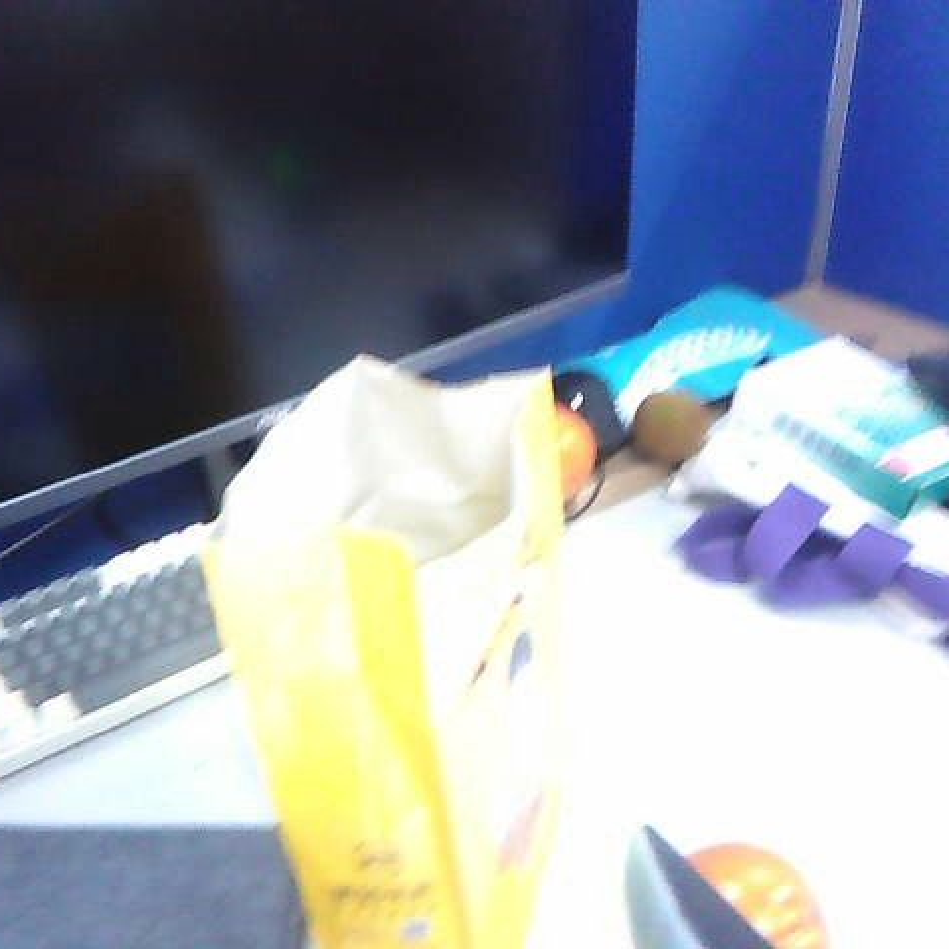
Operator: Give the lateral move that would center the gripper on the yellow paper bag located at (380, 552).
Robot: 1.1cm to the right
Operator: What's the approach distance from the fingertips to the yellow paper bag?
Robot: 18.3cm
